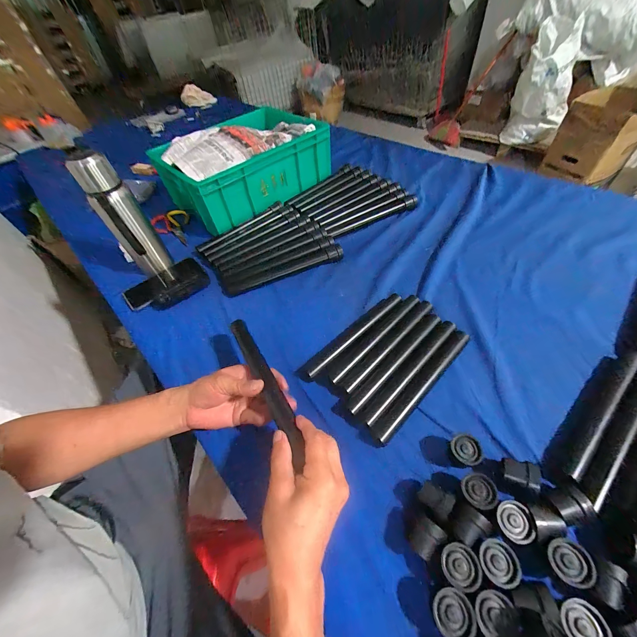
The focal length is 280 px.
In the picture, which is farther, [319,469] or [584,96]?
[584,96]

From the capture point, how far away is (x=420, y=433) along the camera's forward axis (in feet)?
1.22

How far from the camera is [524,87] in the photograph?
1719 millimetres

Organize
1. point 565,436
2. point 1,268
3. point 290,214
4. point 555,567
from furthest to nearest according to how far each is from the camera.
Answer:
point 1,268, point 290,214, point 565,436, point 555,567

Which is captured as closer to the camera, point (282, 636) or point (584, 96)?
point (282, 636)

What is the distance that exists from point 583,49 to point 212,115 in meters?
2.20

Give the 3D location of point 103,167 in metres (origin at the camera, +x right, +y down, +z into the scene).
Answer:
(-0.372, -0.262, 0.487)

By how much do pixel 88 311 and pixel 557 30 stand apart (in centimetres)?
302.7

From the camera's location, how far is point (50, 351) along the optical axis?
0.84 m

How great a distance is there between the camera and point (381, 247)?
2.032 feet

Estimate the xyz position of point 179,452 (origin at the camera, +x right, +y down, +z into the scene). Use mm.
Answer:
(-247, 238, 500)

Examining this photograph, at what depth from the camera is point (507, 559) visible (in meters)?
0.27

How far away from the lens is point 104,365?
1.23 m

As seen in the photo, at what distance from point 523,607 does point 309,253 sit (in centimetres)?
56.9

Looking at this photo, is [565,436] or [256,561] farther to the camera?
[256,561]

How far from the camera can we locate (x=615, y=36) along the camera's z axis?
62.49 inches

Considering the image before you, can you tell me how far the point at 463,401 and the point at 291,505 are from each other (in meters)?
0.27

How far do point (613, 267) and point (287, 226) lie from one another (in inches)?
25.40

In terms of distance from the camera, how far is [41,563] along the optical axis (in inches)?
8.98

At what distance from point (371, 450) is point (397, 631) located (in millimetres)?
161

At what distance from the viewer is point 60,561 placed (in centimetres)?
24.3

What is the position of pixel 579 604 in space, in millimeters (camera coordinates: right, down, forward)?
(229, 251, 246)

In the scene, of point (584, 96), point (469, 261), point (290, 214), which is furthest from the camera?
point (584, 96)
